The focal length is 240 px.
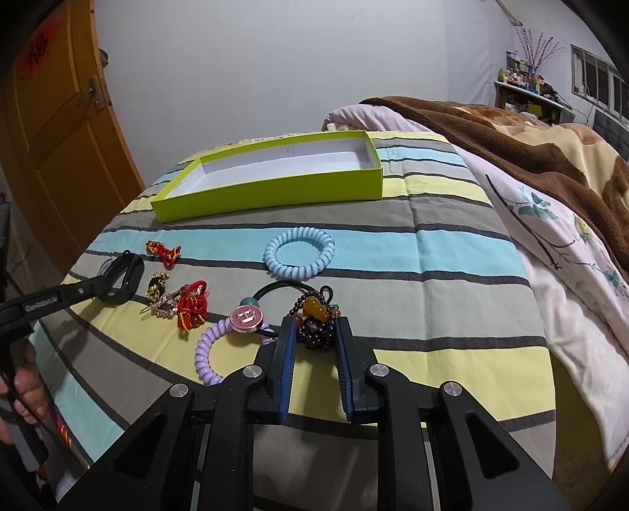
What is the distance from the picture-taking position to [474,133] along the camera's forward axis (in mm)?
444

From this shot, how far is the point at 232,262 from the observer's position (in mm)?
196

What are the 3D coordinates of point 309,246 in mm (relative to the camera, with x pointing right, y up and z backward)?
(-2, 14, -196)

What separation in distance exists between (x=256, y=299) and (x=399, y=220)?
136 millimetres

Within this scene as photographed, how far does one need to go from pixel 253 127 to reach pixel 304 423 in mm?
1384

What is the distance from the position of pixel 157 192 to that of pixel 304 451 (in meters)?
0.451

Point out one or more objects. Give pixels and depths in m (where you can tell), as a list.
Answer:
- orange gourd charm (315,330): 0.128 m
- red knot (192,308): 0.149 m
- brown blanket (531,129)
- purple coil tie (204,352)
- open green box (275,197): 0.234 m
- pink charm (246,317): 0.138 m

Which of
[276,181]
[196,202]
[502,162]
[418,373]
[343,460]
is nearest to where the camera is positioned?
[343,460]

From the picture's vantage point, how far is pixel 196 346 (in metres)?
0.142

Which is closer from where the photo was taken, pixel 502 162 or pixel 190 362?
pixel 190 362

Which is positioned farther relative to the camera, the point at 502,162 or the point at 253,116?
the point at 253,116

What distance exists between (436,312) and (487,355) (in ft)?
0.143

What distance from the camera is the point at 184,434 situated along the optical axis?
4.8 centimetres

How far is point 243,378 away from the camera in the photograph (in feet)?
0.231

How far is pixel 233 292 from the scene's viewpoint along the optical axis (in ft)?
0.567

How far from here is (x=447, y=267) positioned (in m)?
0.156

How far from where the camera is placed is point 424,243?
0.176 meters

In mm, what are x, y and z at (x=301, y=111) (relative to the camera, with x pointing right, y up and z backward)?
(-64, 856, -1167)
